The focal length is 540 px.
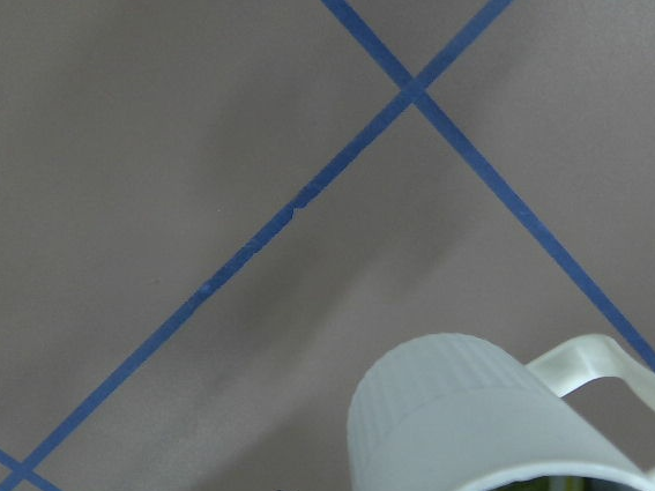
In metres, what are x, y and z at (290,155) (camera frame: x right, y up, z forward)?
(-0.023, 0.056, 0.333)

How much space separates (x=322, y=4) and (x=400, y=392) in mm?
234

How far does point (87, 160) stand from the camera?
1.081 ft

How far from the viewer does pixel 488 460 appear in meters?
0.127

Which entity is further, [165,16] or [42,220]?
[42,220]

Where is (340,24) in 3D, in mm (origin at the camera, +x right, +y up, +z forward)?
(7, 127, 312)

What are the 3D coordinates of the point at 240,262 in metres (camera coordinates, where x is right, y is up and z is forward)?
(-0.057, -0.011, 0.353)

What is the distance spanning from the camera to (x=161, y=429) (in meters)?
0.389

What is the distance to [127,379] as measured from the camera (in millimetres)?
376

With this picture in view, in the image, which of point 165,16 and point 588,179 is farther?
point 588,179

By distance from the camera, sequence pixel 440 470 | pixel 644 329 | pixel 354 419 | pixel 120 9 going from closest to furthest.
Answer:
pixel 440 470 → pixel 354 419 → pixel 120 9 → pixel 644 329

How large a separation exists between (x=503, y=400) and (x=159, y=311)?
0.267 metres

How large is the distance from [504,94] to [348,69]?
96 millimetres

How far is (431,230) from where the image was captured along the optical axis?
0.351 m

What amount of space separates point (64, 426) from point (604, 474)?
370 millimetres

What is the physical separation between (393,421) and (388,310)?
0.212 meters

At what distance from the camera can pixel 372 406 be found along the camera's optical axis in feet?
0.560

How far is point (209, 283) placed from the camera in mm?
357

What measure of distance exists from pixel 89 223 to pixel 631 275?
36.1 cm

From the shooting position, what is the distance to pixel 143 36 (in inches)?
12.22

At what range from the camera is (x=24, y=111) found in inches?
12.58

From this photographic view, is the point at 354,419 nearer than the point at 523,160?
Yes

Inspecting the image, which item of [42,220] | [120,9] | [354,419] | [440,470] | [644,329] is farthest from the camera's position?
[644,329]
